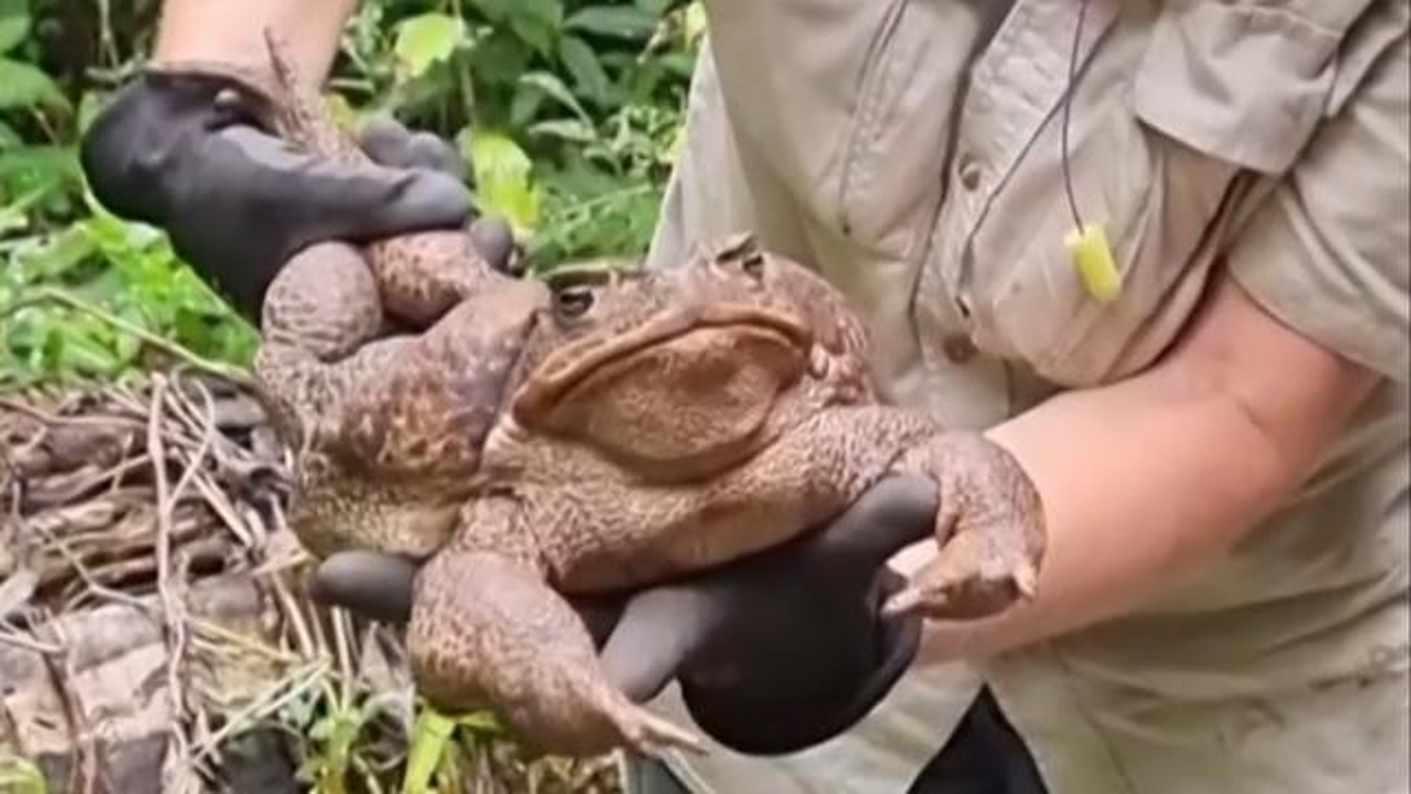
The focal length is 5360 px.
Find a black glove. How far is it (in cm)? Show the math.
Location: (741, 627)
Opposite edges: (322, 601), (918, 623)
Apparent span = √((918 − 322)² + (623 − 601)²) = 596 px
Real span ≈ 19.0 cm
Distance = focal length × real span ÷ apparent span = 5360 × 19.0 ÷ 596 = 170.9 cm
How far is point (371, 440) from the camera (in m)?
1.700
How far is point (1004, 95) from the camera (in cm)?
198.4
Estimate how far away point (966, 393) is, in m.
2.065
